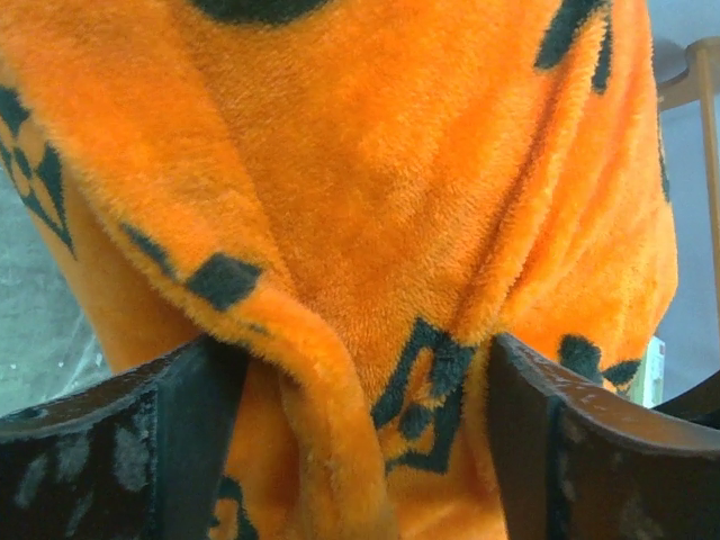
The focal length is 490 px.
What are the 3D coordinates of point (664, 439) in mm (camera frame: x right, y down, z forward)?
(41, 23, 63)

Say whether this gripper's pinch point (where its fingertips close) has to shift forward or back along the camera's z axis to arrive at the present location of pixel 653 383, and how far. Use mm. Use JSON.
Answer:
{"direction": "forward", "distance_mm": 469}

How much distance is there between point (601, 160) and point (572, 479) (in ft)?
0.300

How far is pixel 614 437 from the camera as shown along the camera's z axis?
0.214 feet

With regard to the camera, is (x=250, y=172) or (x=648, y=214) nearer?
(x=250, y=172)

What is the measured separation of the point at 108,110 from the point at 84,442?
0.208ft

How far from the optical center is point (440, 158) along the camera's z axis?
11.1 centimetres

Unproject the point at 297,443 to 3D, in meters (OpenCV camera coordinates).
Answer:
(-0.015, 0.042, 0.119)

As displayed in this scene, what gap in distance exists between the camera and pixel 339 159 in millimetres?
109

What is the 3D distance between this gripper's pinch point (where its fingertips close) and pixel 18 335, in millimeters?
243

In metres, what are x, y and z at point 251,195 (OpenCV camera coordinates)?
(-0.024, -0.017, 0.109)

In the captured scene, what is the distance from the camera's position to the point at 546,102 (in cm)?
12.0

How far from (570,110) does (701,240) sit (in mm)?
573

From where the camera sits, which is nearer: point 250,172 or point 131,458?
point 131,458

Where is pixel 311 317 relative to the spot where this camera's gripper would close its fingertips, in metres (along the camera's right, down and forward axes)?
(-0.011, -0.008, -0.043)

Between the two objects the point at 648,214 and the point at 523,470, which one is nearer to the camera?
the point at 523,470

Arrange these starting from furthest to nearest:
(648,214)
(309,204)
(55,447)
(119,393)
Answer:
(648,214) → (309,204) → (119,393) → (55,447)

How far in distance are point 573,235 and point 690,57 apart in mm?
616

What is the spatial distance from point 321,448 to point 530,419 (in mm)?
46

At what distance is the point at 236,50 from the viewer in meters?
0.101

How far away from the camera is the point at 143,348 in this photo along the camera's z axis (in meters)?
0.123

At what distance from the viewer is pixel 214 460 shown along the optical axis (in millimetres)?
123

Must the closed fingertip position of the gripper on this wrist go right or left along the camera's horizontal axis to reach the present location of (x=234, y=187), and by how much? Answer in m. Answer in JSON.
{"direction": "left", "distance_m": 0.027}

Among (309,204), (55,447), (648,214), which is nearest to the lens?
(55,447)

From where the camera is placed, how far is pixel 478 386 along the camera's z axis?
0.125 meters

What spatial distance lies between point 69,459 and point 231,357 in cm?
6.4

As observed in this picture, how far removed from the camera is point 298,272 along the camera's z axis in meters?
0.114
